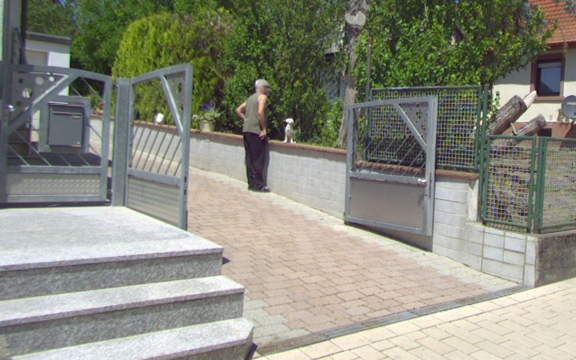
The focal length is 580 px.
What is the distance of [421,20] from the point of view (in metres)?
7.17

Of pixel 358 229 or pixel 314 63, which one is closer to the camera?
pixel 358 229

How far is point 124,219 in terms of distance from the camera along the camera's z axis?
4.79 meters

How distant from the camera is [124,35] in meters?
13.9

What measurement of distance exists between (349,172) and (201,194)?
2.08 m

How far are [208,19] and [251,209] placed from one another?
214 inches

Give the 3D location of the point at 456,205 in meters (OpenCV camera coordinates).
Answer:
(1.77, 0.26, 5.99)

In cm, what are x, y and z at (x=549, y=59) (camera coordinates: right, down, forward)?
(1009, -446, 2138)

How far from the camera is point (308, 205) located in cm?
804

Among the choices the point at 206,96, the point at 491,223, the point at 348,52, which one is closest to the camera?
the point at 491,223

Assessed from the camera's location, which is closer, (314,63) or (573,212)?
(573,212)

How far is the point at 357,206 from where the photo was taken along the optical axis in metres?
7.03

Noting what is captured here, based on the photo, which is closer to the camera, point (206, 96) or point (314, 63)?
point (314, 63)

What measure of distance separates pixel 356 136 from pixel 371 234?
4.04 feet

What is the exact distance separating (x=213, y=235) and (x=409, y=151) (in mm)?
2429

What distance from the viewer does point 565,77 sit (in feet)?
67.8

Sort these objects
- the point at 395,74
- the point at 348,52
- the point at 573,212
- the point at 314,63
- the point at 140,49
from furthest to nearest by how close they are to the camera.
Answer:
the point at 140,49
the point at 314,63
the point at 348,52
the point at 395,74
the point at 573,212

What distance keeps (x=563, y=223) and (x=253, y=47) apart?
5.99m

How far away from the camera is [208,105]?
34.9 ft

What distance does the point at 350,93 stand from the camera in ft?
27.1

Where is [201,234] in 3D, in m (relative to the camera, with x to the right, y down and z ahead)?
(-0.85, 0.52, 6.06)

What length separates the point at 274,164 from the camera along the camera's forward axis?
28.7 feet

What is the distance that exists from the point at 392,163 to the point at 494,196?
1364 mm
